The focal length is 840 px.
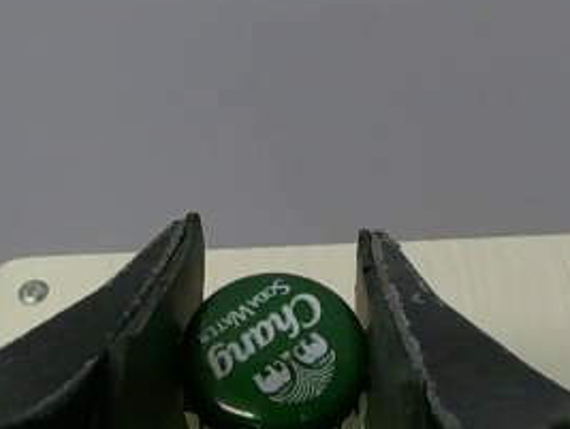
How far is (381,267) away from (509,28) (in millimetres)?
310

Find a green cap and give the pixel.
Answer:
(274, 357)

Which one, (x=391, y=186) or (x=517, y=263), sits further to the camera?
(x=391, y=186)

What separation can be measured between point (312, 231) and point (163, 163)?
0.348ft

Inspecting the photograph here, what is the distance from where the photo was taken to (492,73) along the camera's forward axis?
432 mm

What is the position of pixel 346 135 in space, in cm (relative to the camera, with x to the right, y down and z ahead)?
(3.5, -4.5, 46.7)

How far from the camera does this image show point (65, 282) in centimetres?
34.9

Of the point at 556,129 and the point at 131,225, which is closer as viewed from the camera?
the point at 556,129

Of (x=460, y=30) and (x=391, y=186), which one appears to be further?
(x=391, y=186)

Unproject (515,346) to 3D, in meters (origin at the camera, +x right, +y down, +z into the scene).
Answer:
(0.088, 0.050, 0.318)

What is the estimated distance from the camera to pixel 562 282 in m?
0.337

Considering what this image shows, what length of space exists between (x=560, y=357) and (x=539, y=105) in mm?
179

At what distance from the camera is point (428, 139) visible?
469mm

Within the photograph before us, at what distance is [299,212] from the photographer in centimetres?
51.3

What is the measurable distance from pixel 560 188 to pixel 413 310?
0.416 metres

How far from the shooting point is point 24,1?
0.398 m

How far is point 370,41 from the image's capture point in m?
0.416

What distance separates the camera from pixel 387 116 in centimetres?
45.5
